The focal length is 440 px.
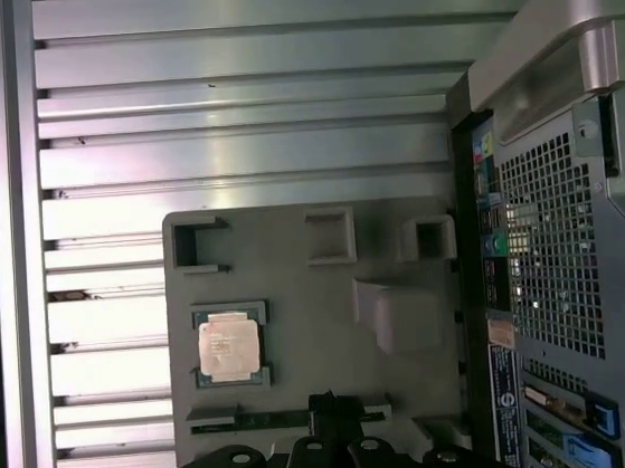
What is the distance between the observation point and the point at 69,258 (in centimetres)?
33.7

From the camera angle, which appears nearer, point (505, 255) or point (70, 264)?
point (505, 255)

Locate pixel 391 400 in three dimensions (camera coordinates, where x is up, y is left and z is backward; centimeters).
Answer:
(-12.6, -6.0, -33.2)

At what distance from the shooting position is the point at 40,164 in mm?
344

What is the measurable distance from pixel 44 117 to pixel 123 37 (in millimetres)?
89

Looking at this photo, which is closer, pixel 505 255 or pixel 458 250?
pixel 505 255

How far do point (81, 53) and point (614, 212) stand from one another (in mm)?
373

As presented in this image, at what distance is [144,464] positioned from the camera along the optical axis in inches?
12.95

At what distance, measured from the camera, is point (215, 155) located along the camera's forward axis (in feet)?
1.132

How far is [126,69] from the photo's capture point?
1.137 ft

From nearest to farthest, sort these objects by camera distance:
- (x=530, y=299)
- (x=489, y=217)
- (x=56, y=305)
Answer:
(x=530, y=299), (x=489, y=217), (x=56, y=305)

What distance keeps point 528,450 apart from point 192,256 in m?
0.281

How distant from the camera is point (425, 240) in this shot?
0.332 meters

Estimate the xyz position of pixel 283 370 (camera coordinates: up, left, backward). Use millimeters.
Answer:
(-103, 22, -330)

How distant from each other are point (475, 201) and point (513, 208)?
0.051 m

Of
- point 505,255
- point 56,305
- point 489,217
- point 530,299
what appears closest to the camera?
point 530,299

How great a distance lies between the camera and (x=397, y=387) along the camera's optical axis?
1.091 ft

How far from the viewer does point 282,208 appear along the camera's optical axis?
0.338 m

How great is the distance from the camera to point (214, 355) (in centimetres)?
31.5

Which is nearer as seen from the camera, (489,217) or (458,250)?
(489,217)

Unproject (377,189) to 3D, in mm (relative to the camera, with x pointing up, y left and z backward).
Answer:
(35, -51, -347)

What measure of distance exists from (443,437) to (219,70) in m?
0.325

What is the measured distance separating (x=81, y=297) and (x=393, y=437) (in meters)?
0.262
